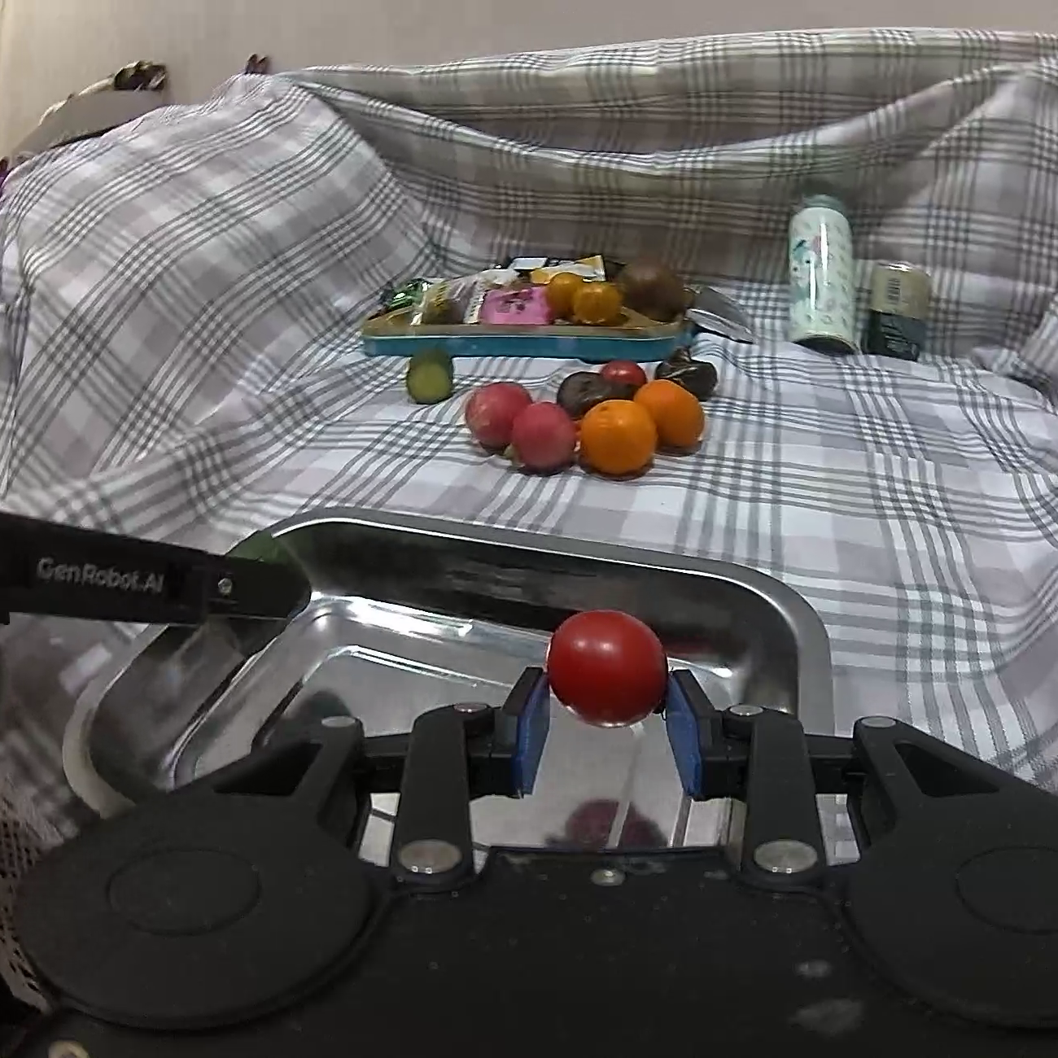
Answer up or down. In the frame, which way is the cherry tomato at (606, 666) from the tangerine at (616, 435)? Down
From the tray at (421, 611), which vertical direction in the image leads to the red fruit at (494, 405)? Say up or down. Up
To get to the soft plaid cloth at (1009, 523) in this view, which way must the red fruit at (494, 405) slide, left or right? Right
